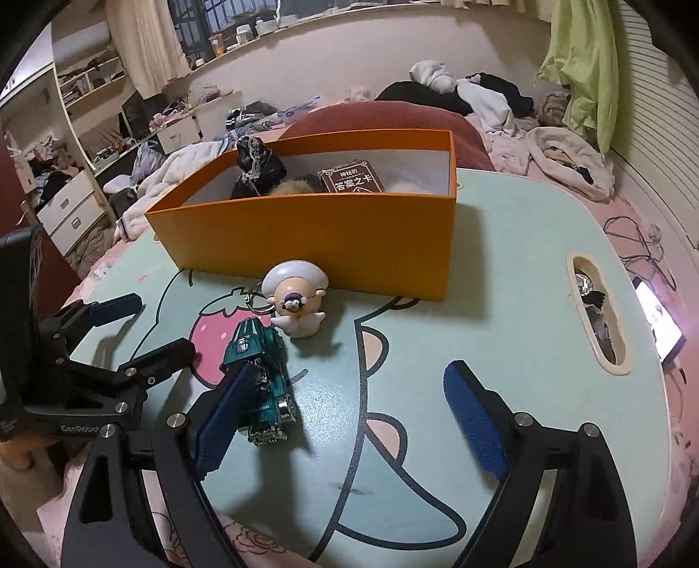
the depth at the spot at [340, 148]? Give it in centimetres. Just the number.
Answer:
21.6
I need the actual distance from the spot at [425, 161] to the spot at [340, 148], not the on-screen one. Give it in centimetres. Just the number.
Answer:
7.6
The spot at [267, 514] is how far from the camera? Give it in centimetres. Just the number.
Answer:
8.4
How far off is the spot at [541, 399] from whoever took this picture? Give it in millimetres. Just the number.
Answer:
98
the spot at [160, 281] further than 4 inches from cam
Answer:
Yes.
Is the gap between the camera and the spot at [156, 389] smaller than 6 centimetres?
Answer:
No.
